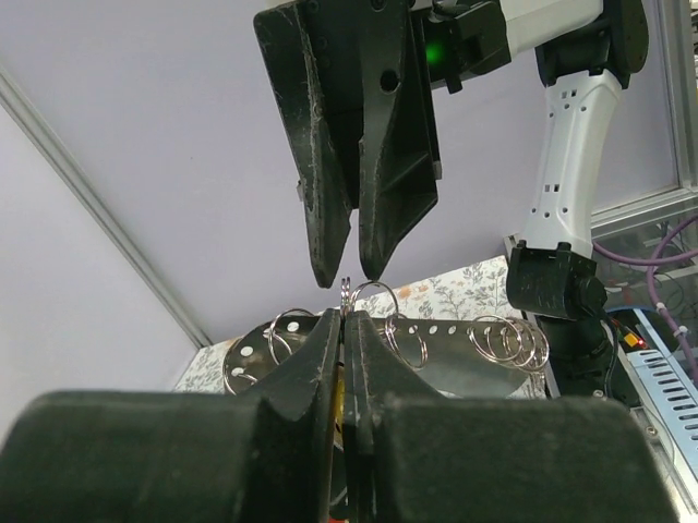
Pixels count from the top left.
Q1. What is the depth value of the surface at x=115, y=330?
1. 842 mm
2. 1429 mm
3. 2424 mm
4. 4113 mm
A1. 1. 842 mm

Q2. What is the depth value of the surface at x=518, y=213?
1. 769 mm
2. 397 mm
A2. 1. 769 mm

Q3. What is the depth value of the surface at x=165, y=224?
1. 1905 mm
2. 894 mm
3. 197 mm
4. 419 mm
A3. 2. 894 mm

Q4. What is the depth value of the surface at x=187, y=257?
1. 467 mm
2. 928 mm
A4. 2. 928 mm

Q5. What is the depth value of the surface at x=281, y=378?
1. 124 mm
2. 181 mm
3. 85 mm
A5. 3. 85 mm

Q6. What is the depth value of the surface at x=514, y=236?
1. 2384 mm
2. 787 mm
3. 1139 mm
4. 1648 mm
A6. 2. 787 mm

